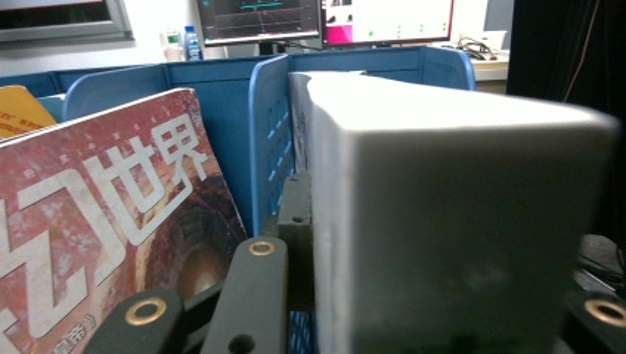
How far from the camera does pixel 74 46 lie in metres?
1.282

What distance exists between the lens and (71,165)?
113 millimetres

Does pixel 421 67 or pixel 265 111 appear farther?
pixel 421 67

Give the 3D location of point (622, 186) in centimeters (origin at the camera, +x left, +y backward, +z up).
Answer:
(-97.8, -100.5, -3.1)

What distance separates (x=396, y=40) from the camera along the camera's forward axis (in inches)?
59.57

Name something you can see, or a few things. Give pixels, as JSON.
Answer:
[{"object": "book", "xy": [443, 221]}]

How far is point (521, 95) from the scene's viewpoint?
3.129 ft

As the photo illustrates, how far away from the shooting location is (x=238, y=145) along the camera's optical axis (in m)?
0.222

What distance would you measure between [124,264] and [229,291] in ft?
0.280

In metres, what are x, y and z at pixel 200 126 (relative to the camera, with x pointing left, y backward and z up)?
(0.069, -0.198, 0.031)

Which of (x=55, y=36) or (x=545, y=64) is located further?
(x=55, y=36)

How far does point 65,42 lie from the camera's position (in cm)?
127.7

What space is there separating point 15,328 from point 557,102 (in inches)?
46.09

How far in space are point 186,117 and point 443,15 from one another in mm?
1588

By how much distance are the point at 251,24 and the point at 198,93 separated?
1546mm

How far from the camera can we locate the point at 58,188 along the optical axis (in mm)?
107

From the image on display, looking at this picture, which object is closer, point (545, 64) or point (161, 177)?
point (161, 177)

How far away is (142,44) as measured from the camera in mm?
1265
